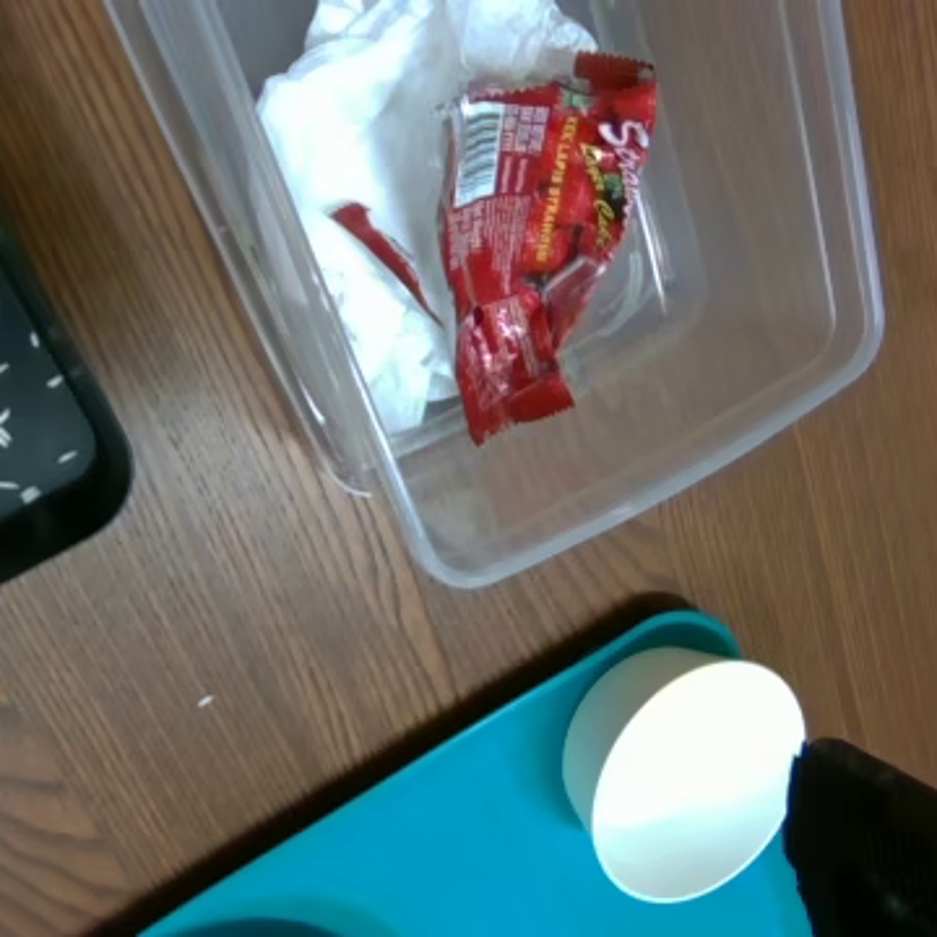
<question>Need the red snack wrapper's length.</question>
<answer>11.2 cm.</answer>
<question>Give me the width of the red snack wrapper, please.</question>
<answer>6.1 cm.</answer>
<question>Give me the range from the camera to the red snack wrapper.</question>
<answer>28.3 cm.</answer>
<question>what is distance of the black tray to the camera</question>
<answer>29.9 cm.</answer>
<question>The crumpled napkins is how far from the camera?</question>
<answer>28.1 cm.</answer>
